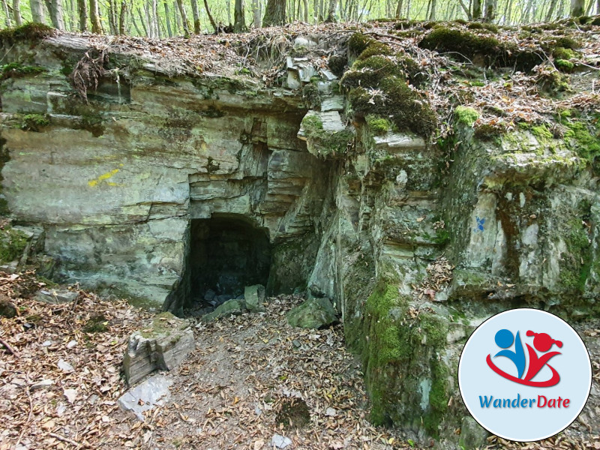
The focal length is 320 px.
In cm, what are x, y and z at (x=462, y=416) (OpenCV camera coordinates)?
(174, 205, 340)

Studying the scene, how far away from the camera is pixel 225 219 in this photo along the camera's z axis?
9703 mm

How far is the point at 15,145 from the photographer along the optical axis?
636cm

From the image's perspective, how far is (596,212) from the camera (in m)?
3.83

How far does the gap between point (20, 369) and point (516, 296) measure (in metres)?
6.62

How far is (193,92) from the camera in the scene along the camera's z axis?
6703mm

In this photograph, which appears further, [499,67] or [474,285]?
[499,67]

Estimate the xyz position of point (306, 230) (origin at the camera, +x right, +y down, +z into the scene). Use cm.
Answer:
(17, 15, 857)

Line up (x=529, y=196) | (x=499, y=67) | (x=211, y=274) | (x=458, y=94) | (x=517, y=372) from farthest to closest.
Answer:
(x=211, y=274) > (x=499, y=67) > (x=458, y=94) > (x=529, y=196) > (x=517, y=372)

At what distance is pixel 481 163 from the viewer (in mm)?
3900

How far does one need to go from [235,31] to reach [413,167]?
26.9ft

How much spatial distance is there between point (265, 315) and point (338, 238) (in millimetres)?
2247

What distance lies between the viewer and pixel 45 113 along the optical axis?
6355 mm

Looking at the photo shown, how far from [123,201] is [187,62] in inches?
128

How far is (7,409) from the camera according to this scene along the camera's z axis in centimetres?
388

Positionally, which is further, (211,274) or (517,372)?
(211,274)

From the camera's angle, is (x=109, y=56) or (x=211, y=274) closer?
(x=109, y=56)

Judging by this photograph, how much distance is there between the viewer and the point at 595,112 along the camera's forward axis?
4.19 metres

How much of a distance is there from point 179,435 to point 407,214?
166 inches

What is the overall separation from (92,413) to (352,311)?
3.86 m

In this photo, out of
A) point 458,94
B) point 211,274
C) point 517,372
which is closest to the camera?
point 517,372

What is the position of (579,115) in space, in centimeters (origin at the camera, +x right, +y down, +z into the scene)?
(372, -145, 423)

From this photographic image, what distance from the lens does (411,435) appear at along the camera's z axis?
370 centimetres
